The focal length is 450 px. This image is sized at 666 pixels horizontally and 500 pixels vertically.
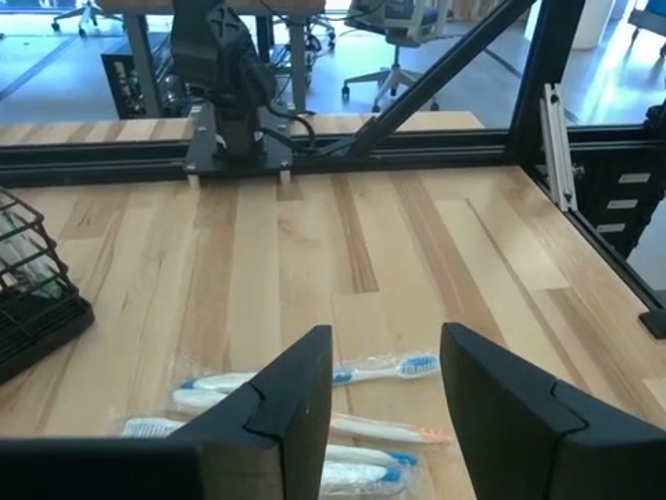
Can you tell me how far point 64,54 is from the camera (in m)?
3.548

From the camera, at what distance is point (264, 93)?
497 mm

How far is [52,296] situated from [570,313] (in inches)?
16.85

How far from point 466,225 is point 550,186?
0.140 m

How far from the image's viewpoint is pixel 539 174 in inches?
22.02

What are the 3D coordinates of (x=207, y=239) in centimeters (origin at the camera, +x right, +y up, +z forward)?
(-12.6, 1.0, 45.6)

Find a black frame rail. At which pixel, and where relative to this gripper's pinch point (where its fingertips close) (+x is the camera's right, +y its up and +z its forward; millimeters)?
(391, 143), offset (63, 158, 474)

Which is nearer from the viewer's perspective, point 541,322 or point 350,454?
point 350,454

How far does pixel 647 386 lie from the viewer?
0.319 metres

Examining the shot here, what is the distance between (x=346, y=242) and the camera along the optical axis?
0.454 meters

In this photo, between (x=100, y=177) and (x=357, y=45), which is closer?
(x=100, y=177)

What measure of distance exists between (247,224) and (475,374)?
1.354 ft

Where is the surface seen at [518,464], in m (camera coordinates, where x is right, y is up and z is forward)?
(0.029, -0.033, 0.068)

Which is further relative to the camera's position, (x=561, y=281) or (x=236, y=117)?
(x=236, y=117)

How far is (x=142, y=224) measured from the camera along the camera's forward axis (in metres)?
0.475

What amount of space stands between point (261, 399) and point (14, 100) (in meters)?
3.440

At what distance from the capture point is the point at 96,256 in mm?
433

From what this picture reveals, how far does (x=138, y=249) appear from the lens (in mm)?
443
